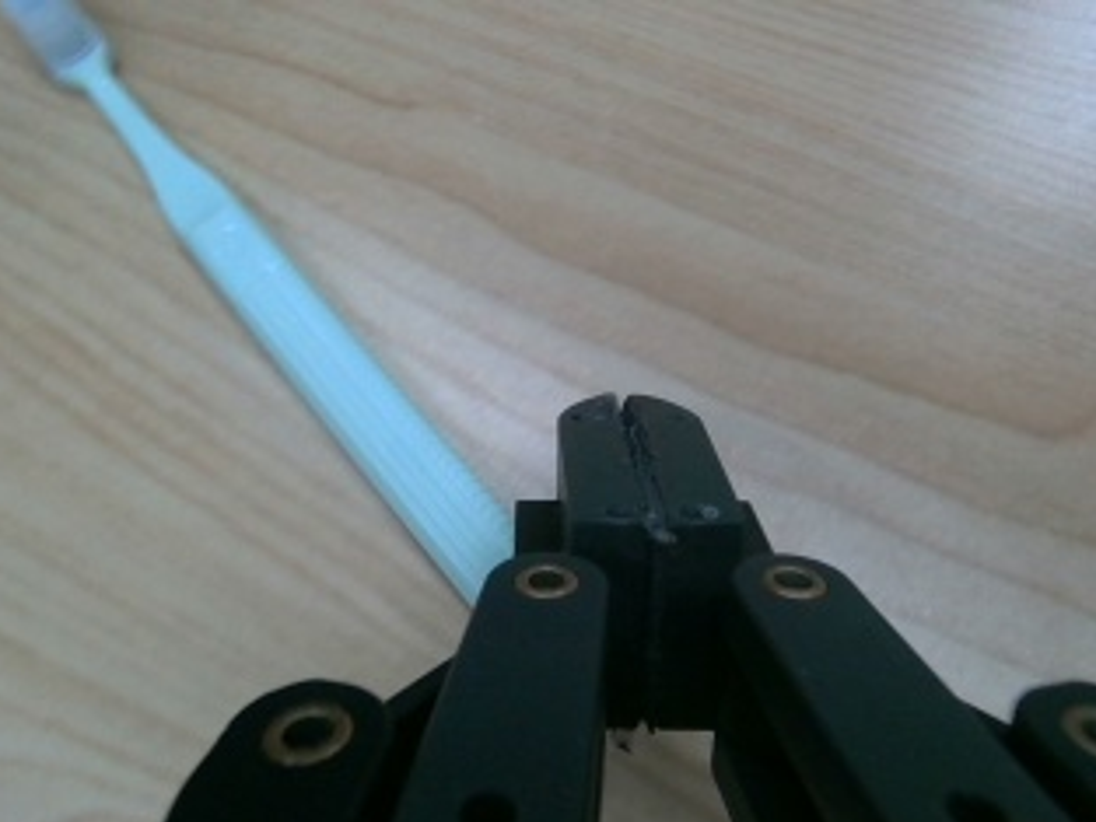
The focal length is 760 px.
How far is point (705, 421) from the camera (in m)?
0.118
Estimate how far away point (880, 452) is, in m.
0.113
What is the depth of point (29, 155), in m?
0.152
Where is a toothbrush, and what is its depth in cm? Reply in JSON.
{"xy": [432, 491], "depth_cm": 11.5}
